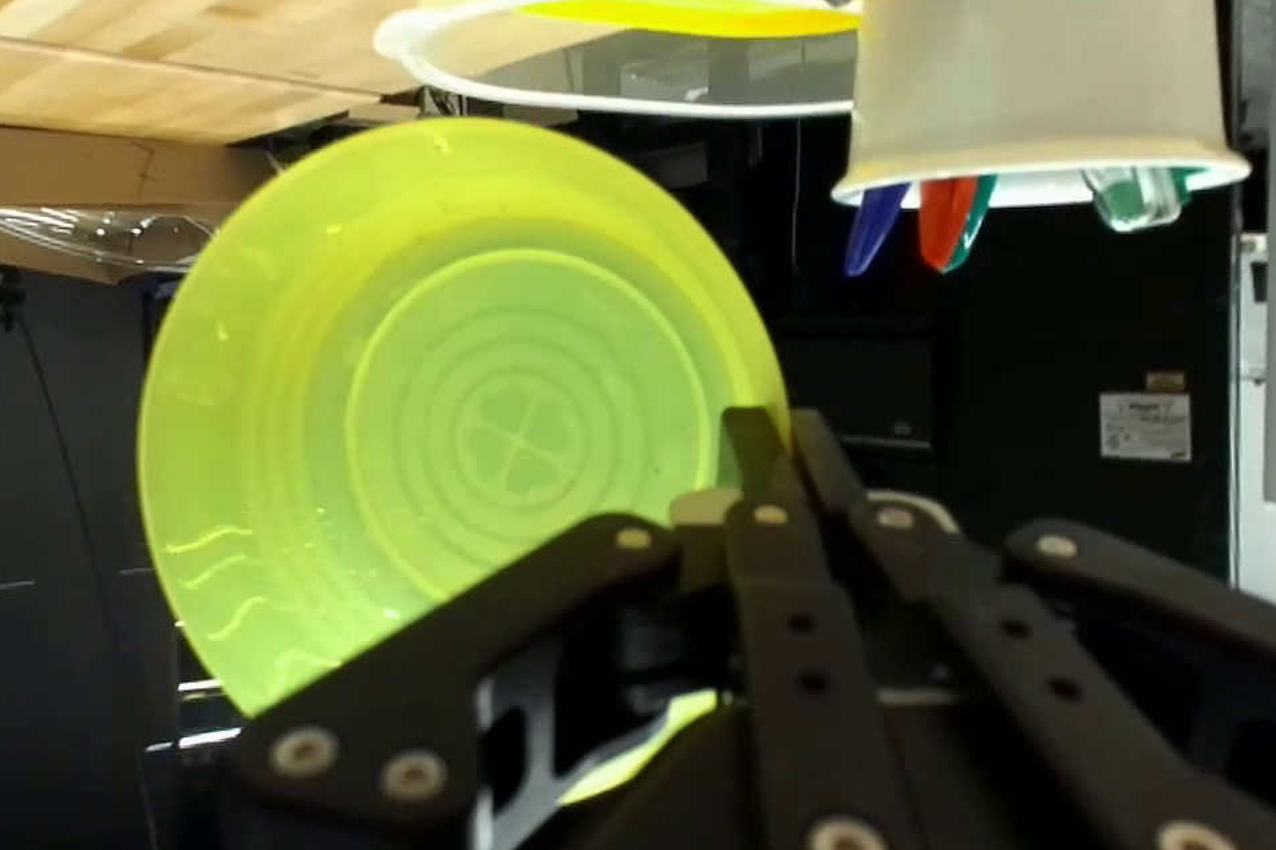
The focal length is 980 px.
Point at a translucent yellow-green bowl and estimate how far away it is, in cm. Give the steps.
Position in the image: (459, 351)
Opposite edges: (142, 501), (704, 233)
Apparent span = sqrt((704 - 142)^2 + (501 - 233)^2) = 623 px
Actual span: about 11.8 cm
Distance from the camera = focal length * actual span / apparent span = 980 * 11.8 / 623 = 18.6 cm
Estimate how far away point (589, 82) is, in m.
0.48
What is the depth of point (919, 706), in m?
0.10
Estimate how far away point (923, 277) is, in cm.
132.9
